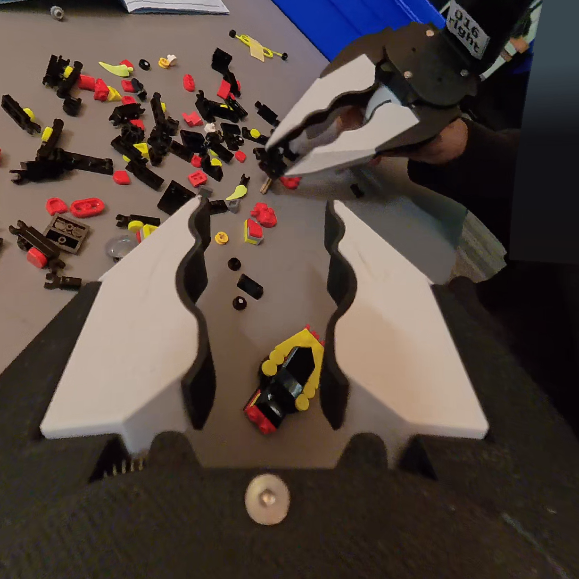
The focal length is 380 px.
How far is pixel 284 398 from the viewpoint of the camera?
194 millimetres

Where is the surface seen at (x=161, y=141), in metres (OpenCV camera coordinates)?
(-0.082, -0.096, 0.228)

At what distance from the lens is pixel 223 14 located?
353mm

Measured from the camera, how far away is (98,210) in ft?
0.603

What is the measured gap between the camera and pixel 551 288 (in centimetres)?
29.7

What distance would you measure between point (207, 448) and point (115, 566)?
13.6 cm

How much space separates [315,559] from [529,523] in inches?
1.19

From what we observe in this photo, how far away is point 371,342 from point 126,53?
0.280 meters

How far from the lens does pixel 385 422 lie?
0.230 feet

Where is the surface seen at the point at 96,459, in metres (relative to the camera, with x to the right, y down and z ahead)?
(-0.030, 0.025, 0.061)

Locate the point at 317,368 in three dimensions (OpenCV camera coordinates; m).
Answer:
(0.014, 0.041, 0.219)

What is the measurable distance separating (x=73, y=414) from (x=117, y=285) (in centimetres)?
3.4

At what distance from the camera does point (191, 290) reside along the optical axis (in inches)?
3.97

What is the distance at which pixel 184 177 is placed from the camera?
0.769 feet

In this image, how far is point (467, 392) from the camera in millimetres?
73

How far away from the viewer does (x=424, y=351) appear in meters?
0.080
